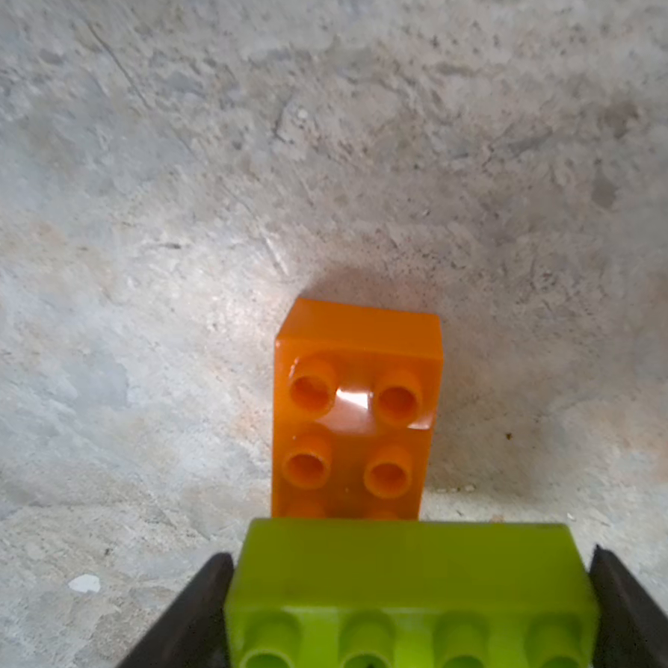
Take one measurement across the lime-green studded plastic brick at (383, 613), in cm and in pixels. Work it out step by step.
Actual size ≈ 5.8 cm
Edges: (226, 613), (598, 613)
Apparent size = 598 - 226 = 372 px
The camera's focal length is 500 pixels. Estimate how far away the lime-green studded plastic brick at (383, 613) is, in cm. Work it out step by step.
Depth = focal length * actual size / apparent size = 500 * 5.8 / 372 = 7.8 cm
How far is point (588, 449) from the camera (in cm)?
12.5
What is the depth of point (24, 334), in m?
0.121
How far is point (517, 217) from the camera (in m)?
0.109
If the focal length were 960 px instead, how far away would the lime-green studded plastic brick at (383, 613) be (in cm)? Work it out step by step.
Depth = focal length * actual size / apparent size = 960 * 5.8 / 372 = 15.0 cm
